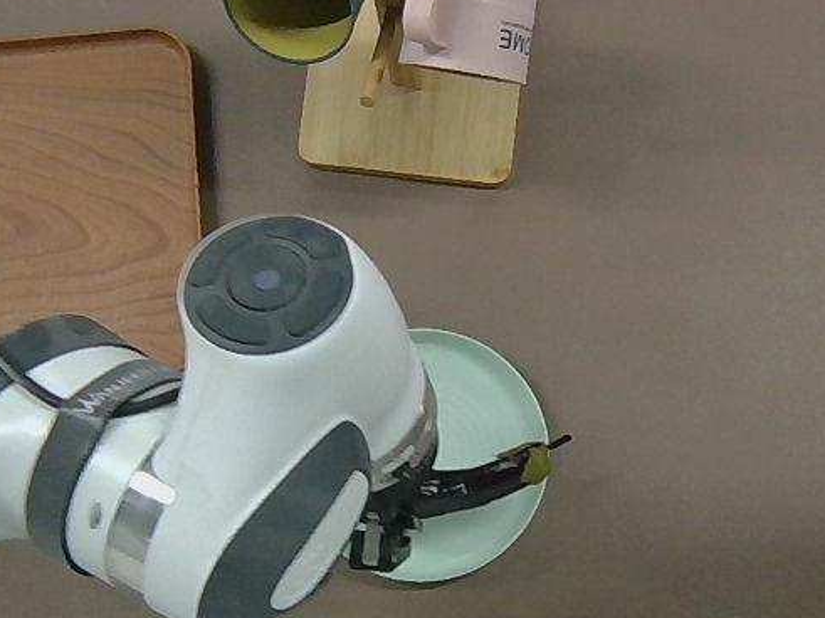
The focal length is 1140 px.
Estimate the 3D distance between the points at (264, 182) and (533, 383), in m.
0.258
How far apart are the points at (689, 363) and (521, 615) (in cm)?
22.5
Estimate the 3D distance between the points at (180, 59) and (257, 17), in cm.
18.4
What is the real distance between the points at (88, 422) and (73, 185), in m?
0.455
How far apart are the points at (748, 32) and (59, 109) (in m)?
0.530
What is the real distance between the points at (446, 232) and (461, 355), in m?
0.097
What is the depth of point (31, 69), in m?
0.873
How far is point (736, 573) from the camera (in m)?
0.846
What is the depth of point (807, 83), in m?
0.879
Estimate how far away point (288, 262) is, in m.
0.450
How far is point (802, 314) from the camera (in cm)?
86.5
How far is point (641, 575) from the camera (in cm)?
84.5
